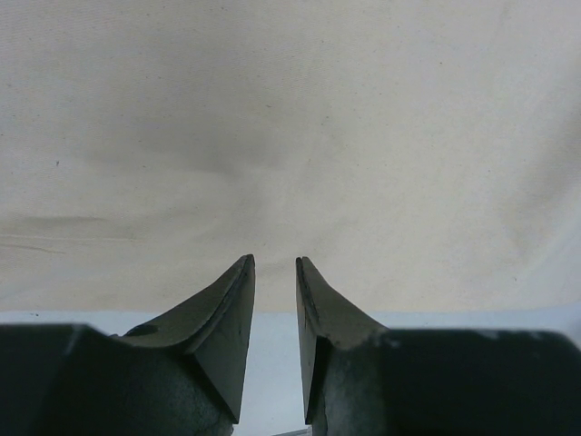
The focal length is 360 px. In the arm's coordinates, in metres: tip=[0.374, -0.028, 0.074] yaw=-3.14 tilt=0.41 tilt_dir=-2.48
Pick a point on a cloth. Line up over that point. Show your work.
Cloth: pixel (390, 141)
Where the gripper would land: (246, 192)
Gap right in the picture ≈ 0.086 m
Gap up in the picture ≈ 0.018 m
Picture right, in the arm's axes = (cos(yaw), sin(yaw)) = (cos(-3.14), sin(-3.14)) = (-1.000, -0.002)
Picture up, in the arm's axes = (-sin(yaw), cos(yaw)) = (0.002, -1.000)
Move = gap right * picture right + gap up * picture up = 0.086 * (-1.000, -0.002) + 0.018 * (0.002, -1.000) = (-0.086, -0.018) m
New position = tip + move = (0.374, -0.028) + (-0.086, -0.018) = (0.288, -0.046) m
Length of the move = sqrt((-0.086)^2 + (-0.018)^2) = 0.088 m
Already lined up (within 0.02 m)? 0.088 >= 0.02, so no
